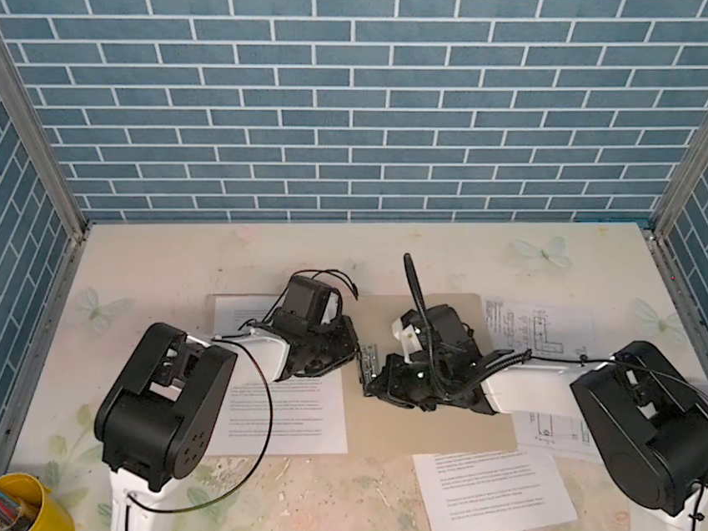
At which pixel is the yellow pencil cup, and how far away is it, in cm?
(17, 525), 73.2 cm
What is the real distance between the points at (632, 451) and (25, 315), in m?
1.00
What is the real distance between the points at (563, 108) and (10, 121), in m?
0.96
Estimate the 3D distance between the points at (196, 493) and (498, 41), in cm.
83.6
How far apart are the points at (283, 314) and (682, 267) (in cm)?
85.3
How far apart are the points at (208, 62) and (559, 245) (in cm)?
74.2
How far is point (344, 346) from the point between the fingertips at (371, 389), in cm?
9.7
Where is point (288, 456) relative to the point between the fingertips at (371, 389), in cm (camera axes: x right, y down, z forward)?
-12.8, 9.0, -6.0
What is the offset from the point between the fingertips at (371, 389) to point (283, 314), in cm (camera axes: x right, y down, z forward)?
-12.9, -12.8, -13.1
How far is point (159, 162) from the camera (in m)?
1.17
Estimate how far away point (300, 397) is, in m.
0.98
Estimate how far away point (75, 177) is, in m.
1.20
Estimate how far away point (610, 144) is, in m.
1.14
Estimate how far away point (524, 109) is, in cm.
107.3
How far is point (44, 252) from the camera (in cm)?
117.2
